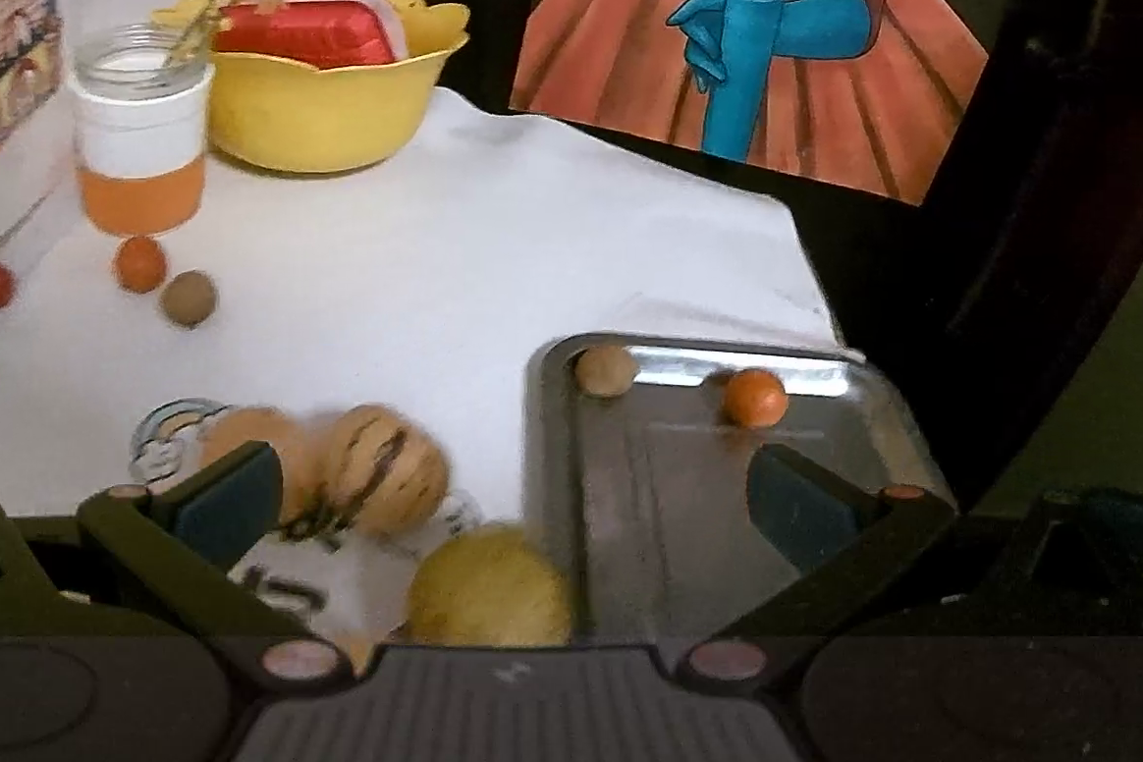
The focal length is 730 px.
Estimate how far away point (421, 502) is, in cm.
25.5
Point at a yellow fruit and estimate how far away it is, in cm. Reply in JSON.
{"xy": [489, 584], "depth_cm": 20.7}
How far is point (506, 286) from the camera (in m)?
0.429
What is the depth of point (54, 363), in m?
0.298
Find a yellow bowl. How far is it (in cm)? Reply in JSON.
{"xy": [322, 103], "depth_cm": 41.9}
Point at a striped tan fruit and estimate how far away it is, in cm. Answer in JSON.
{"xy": [388, 468], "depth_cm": 24.9}
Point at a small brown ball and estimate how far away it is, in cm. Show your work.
Position in the image: (604, 373)
Edges: (573, 371), (637, 371)
Span in pixels = 637 − 573 = 64 px
Physical span ≈ 3.2 cm
Depth = focal length × physical span ÷ span in pixels = 730 × 3.2 ÷ 64 = 36.5 cm
